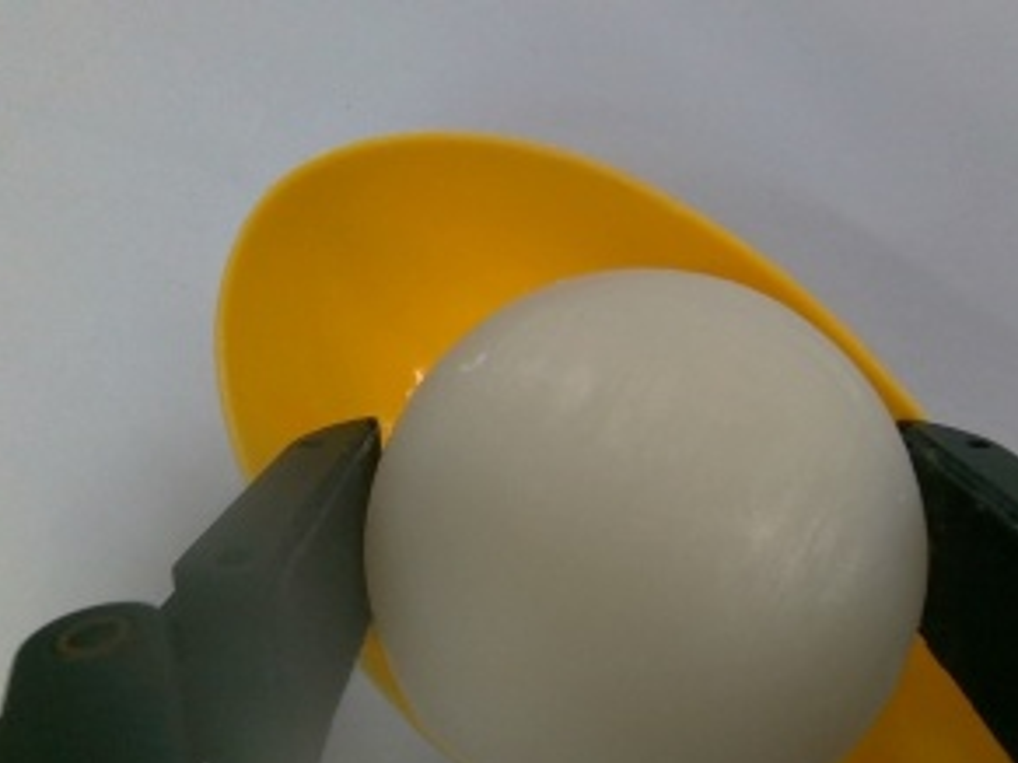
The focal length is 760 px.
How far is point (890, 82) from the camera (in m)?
0.160
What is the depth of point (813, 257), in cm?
15.7
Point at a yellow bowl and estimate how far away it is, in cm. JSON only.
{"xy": [425, 225], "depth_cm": 12.2}
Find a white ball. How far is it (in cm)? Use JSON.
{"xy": [645, 544], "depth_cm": 6.8}
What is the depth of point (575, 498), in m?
0.069
